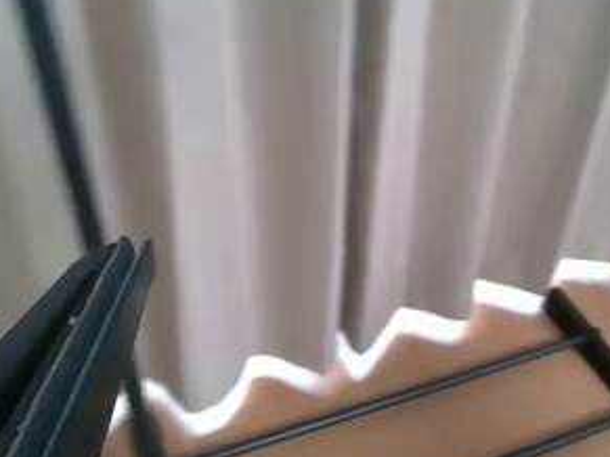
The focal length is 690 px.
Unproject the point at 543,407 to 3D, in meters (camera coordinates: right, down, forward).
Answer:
(0.393, 0.294, 1.084)

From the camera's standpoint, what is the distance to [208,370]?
1.027 metres

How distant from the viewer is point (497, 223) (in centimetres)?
118.4

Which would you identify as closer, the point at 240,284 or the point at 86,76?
the point at 86,76

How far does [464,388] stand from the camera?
1.120 metres

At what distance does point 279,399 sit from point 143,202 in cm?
44.7

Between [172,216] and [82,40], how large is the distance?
0.711 ft

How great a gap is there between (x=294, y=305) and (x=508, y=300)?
0.463m

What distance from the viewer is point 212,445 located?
104.6 centimetres

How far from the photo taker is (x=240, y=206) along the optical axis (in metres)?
0.942

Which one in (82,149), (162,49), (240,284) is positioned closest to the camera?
(82,149)

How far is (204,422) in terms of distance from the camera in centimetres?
107.3

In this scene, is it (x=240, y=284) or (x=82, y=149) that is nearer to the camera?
(x=82, y=149)

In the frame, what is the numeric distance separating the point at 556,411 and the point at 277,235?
1.783 ft

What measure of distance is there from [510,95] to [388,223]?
0.818 ft

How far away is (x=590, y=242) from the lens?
4.240 ft

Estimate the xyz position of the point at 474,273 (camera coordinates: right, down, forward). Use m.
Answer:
(0.287, 0.076, 1.141)

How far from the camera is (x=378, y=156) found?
0.878 m

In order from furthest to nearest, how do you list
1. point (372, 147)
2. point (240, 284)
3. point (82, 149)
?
point (240, 284)
point (372, 147)
point (82, 149)

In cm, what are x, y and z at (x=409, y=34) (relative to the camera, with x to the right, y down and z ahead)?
(12.7, -23.1, 83.6)

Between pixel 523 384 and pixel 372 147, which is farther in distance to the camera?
pixel 523 384

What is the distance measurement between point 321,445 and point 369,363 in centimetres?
18.6

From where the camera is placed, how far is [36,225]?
0.824 metres
